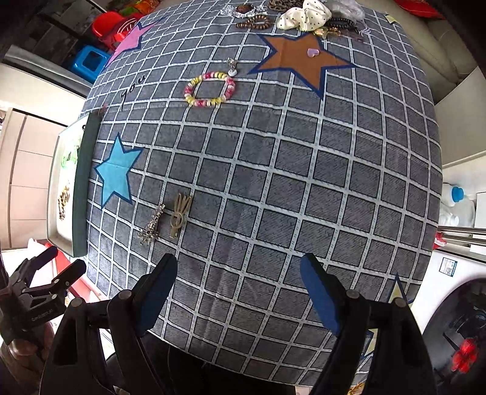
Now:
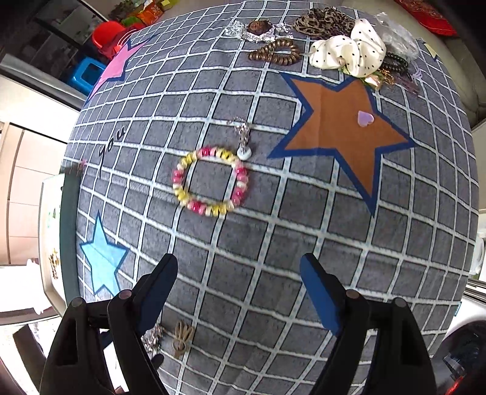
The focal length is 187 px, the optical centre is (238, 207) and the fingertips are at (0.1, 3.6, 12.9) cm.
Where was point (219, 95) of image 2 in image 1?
[216, 48]
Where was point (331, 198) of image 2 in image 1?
[290, 91]
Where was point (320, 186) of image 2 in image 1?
[281, 85]
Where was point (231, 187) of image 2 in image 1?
[224, 90]
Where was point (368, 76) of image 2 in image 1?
[316, 29]
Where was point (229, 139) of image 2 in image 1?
[223, 68]
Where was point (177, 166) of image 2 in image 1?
[188, 85]
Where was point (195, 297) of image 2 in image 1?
[195, 165]
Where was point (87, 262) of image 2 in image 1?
[99, 179]
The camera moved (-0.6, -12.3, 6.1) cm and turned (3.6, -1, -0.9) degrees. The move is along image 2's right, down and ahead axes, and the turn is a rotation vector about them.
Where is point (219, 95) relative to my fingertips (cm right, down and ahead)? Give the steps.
Same point in image 1: (216, 48)
Lens distortion: too large to triangulate
Depth by eye ≈ 17.4 cm
Right of the camera ≈ -2.0 cm
Down from the camera ≈ -11.9 cm
Offset = (right, down, depth) − fingertips = (-2.0, -11.9, 17.4) − (0.1, 3.6, 12.9) = (-2.1, -15.5, 4.5) cm
Between the fingers? no
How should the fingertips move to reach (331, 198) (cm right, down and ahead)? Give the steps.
Same point in image 1: (290, 91)
Lens distortion: too large to triangulate
Depth by eye ≈ 13.8 cm
Right of the camera ≈ 7.6 cm
Down from the camera ≈ -0.7 cm
Offset = (right, down, depth) − fingertips = (7.6, -0.7, 13.8) − (0.1, 3.6, 12.9) = (7.5, -4.3, 0.9) cm
Between the fingers? no
